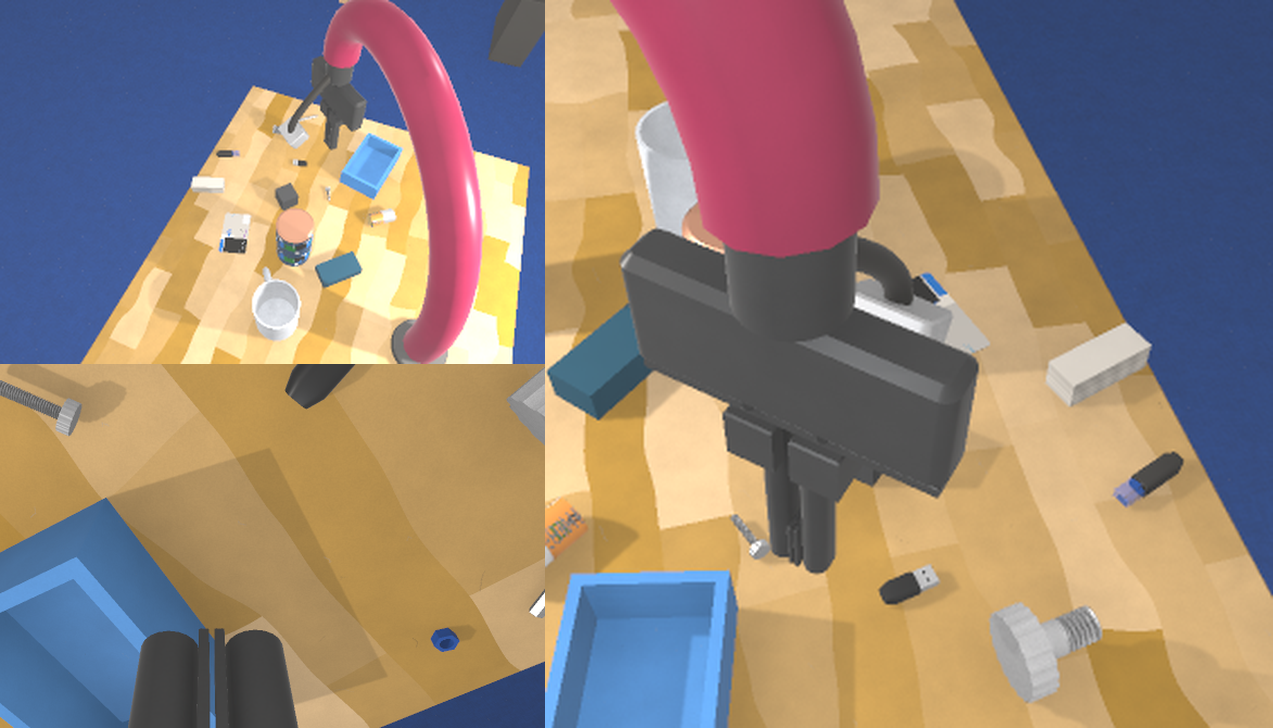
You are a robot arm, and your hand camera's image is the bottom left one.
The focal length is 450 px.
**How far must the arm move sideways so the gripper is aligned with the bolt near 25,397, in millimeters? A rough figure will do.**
Left 61 millimeters

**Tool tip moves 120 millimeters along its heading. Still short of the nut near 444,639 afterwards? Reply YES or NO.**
NO

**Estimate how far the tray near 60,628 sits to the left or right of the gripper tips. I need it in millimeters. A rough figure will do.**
Left 71 millimeters

